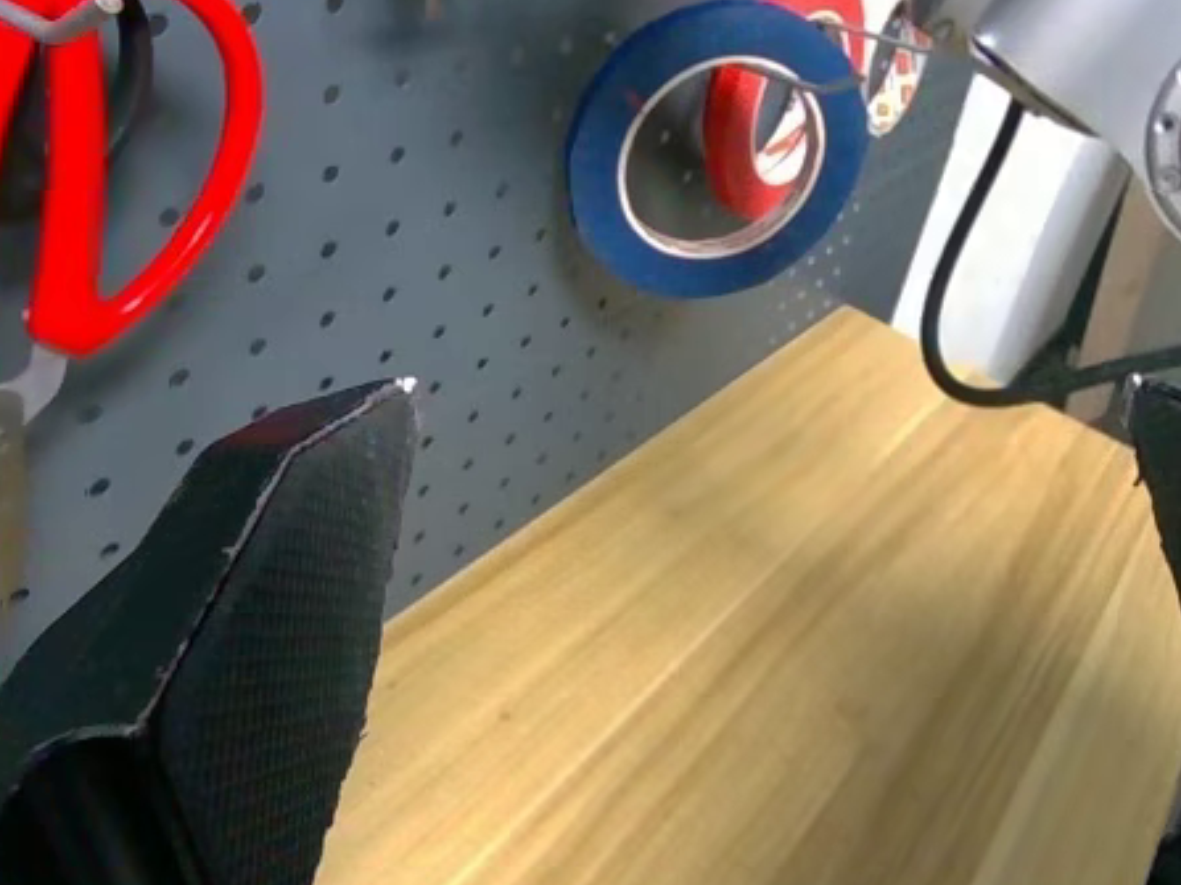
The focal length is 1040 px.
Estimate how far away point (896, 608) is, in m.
0.437
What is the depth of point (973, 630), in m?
0.437
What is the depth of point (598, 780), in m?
0.345
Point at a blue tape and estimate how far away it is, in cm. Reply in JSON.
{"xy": [717, 27], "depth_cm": 35.5}
